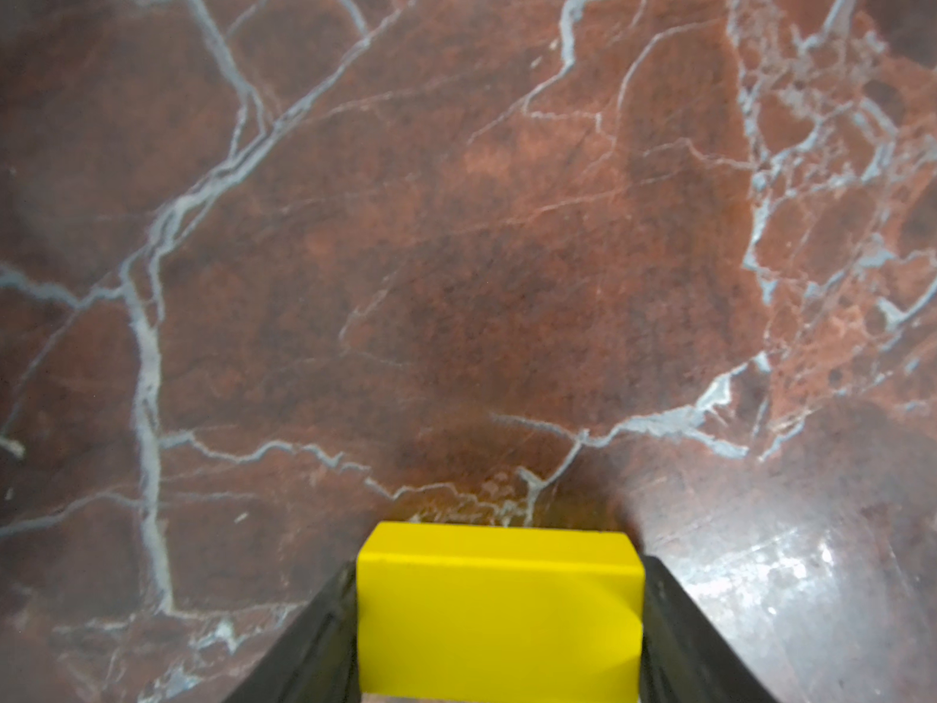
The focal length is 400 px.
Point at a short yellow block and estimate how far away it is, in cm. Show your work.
Position in the image: (499, 614)
Edge pixels: (358, 608), (641, 622)
Size in the image = sqrt((641 - 358)**2 + (622 - 608)**2) = 283 px
True size ~ 5.8 cm
Depth = focal length * true size / size in the image = 400 * 5.8 / 283 = 8.2 cm
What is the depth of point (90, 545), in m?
0.103
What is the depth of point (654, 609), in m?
0.080
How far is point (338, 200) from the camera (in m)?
0.093
